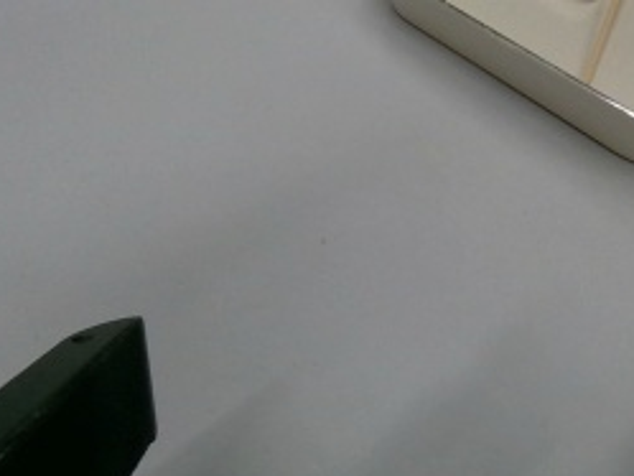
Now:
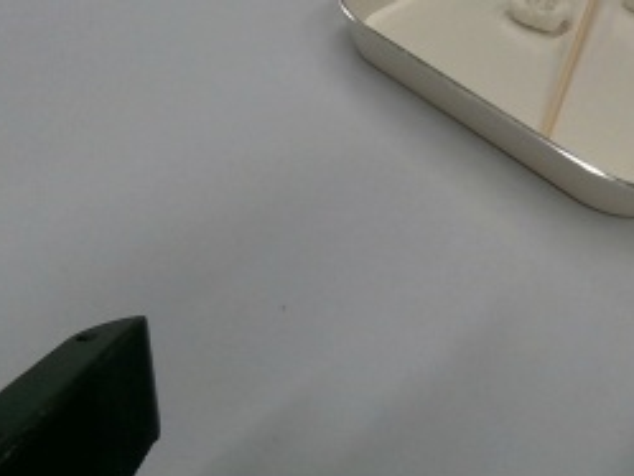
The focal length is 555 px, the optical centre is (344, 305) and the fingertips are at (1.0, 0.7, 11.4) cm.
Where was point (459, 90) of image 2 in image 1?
[499, 39]
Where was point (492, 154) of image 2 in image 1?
[531, 107]
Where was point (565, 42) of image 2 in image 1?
[601, 7]
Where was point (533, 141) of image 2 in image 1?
[575, 90]
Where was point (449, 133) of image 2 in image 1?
[487, 87]
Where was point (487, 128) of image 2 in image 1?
[528, 79]
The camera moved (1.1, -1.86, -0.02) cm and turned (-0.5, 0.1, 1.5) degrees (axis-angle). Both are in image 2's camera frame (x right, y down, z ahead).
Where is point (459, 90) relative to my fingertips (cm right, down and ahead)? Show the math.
In image 1: (499, 39)
Lens distortion: small
Without the rotation = (499, 39) rotated by (0.5, -0.1, -1.5) degrees = (492, 29)
Shift in y = 29 − 90 = -61 px
Pixels from centre = 29 − 305 = -276 px
Depth = (focal length × move down − pixels from centre × move ahead) / shift = (555 × (-1.86) − (-276) × (-0.02)) / (-61) = (-1032.3 − 5.52) / (-61) = -1037.82 / (-61) = 17.0 cm
Right of the camera = (x − centre x) × depth / focal length = (459 − 344) × 17.0 / 555 = 3.5 cm
Down from the camera = (y − centre y) × depth / focal length = (90 − 305) × 17.0 / 555 = -6.6 cm
From the fingertips = (right, down, depth) − fingertips = (3.5, -6.6, 17.0) − (1.0, 0.7, 11.4) = (2.5, -7.3, 5.6) cm
Between the fingers? no
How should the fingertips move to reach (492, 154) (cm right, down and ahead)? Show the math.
In image 1: (531, 107)
Lens distortion: small
Without the rotation = (531, 107) rotated by (0.5, -0.1, -1.5) degrees = (525, 97)
Shift in y = 97 − 154 = -57 px
Pixels from centre = 97 − 305 = -208 px
Depth = (focal length × move down − pixels from centre × move ahead) / shift = (555 × (-1.86) − (-208) × (-0.02)) / (-57) = (-1032.3 − 4.16) / (-57) = -1036.46 / (-57) = 18.2 cm
Right of the camera = (x − centre x) × depth / focal length = (492 − 344) × 18.2 / 555 = 4.9 cm
Down from the camera = (y − centre y) × depth / focal length = (154 − 305) × 18.2 / 555 = -5.0 cm
From the fingertips = (right, down, depth) − fingertips = (4.9, -5.0, 18.2) − (1.0, 0.7, 11.4) = (3.9, -5.7, 6.8) cm
Between the fingers? no
